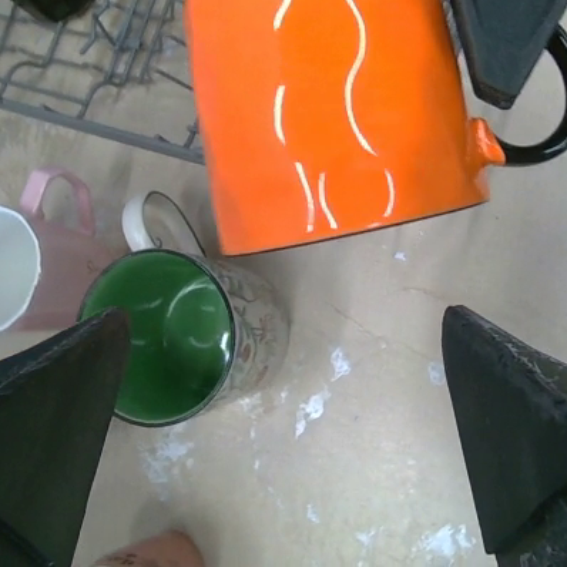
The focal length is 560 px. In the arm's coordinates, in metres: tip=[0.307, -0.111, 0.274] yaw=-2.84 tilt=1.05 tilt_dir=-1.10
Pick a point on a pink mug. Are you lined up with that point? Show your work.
Pink mug: pixel (12, 268)
Where the gripper would land if it went straight down: (401, 332)
Error right in the picture: about -0.252 m
Error up in the picture: about 0.043 m
Picture right, in the arm's axes = (cos(yaw), sin(yaw)) = (cos(-2.84), sin(-2.84)) = (-0.955, -0.297)
Picture up, in the arm's axes = (-sin(yaw), cos(yaw)) = (0.297, -0.955)
Move = error right * picture right + error up * picture up = -0.252 * (-0.955, -0.297) + 0.043 * (0.297, -0.955) = (0.253, 0.034) m
Target = tip + move = (0.307, -0.111) + (0.253, 0.034) = (0.560, -0.077) m
Length of the move = sqrt(0.253^2 + 0.034^2) = 0.255 m
Lined up (within 0.02 m)? 0.255 >= 0.02, so no
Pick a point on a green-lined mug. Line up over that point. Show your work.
Green-lined mug: pixel (208, 321)
Where the gripper would land if it went straight down: (401, 332)
Error right in the picture: about -0.143 m
Error up in the picture: about 0.009 m
Picture right, in the arm's axes = (cos(yaw), sin(yaw)) = (cos(-2.84), sin(-2.84)) = (-0.955, -0.297)
Picture up, in the arm's axes = (-sin(yaw), cos(yaw)) = (0.297, -0.955)
Move = error right * picture right + error up * picture up = -0.143 * (-0.955, -0.297) + 0.009 * (0.297, -0.955) = (0.139, 0.034) m
Target = tip + move = (0.307, -0.111) + (0.139, 0.034) = (0.446, -0.077) m
Length of the move = sqrt(0.139^2 + 0.034^2) = 0.143 m
Lined up before the move (within 0.02 m)? 0.143 >= 0.02, so no
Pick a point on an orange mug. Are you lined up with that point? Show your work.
Orange mug: pixel (338, 128)
Where the gripper would land if it went straight down: (401, 332)
Error right in the picture: about 0.018 m (measured parallel to the ground, though from here the point appears left of the landing spot)
Error up in the picture: about 0.049 m
Picture right, in the arm's axes = (cos(yaw), sin(yaw)) = (cos(-2.84), sin(-2.84)) = (-0.955, -0.297)
Picture up, in the arm's axes = (-sin(yaw), cos(yaw)) = (0.297, -0.955)
Move = error right * picture right + error up * picture up = 0.018 * (-0.955, -0.297) + 0.049 * (0.297, -0.955) = (-0.003, -0.052) m
Target = tip + move = (0.307, -0.111) + (-0.003, -0.052) = (0.304, -0.163) m
Length of the move = sqrt((-0.003)^2 + (-0.052)^2) = 0.052 m
Lined up (within 0.02 m)? 0.052 >= 0.02, so no
